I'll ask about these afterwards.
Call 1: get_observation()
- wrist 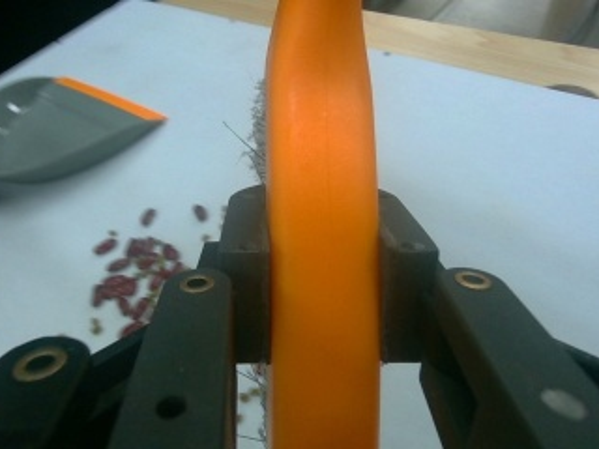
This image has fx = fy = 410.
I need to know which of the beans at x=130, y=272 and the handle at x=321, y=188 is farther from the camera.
The beans
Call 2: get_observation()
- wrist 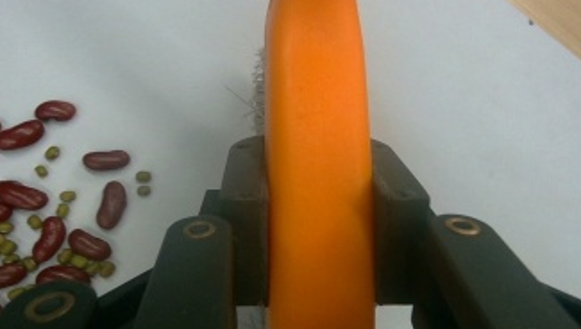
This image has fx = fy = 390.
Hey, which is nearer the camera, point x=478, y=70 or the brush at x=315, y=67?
The brush at x=315, y=67
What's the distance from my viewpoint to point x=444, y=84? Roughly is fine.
Approx. 213mm
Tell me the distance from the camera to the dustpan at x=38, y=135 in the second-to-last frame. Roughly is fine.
Approx. 376mm
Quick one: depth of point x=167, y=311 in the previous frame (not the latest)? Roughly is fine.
Approx. 63mm
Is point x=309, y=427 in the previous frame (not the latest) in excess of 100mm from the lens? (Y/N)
N
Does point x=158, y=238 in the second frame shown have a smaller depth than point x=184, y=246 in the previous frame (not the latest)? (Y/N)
Y
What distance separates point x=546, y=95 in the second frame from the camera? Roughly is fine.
Approx. 237mm
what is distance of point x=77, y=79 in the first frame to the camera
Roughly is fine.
Approx. 435mm
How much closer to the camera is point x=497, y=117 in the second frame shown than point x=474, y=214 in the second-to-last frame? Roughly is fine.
43mm
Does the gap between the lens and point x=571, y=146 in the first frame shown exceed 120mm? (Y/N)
Y
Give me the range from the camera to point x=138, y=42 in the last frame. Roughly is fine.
Approx. 164mm
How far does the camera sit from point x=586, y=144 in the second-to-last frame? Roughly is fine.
Approx. 284mm
